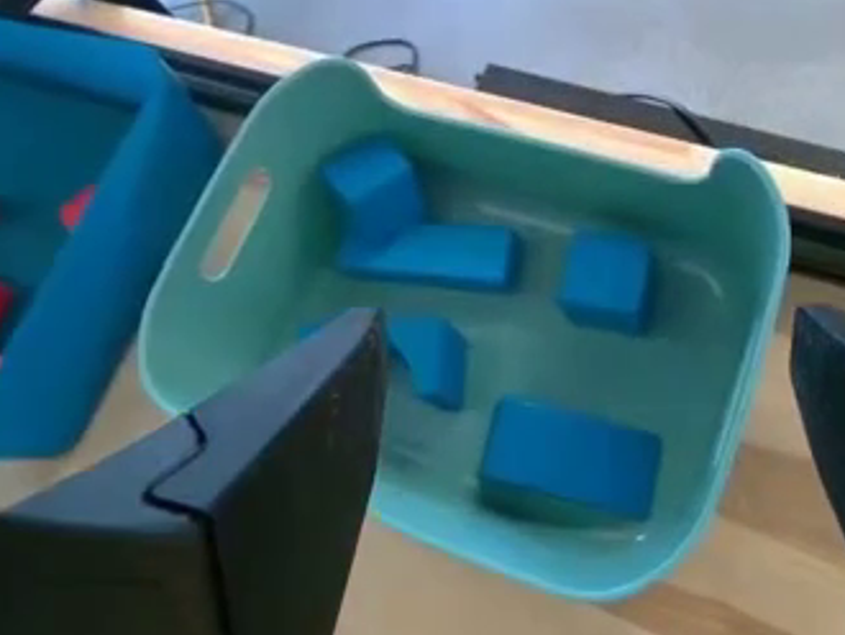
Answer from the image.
Question: What's the horizontal offset of the teal bin near column 252, row 285 from the tool tip in this view (inches)? Return JSON. Positive means right.
Answer: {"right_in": -4.7}

Question: Please report the left/right offset of the blue cube near column 603, row 295 from the gripper. Use inches. Return JSON. Positive means right.
Answer: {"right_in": 0.8}

Question: After going 17 inches forward, am I still short of the teal bin near column 252, row 285? Return JSON.
Answer: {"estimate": false}

Question: What forward advance puts the fingertips level with the blue cube near column 603, row 295 (inches)? Return JSON.
Answer: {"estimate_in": 7.1}

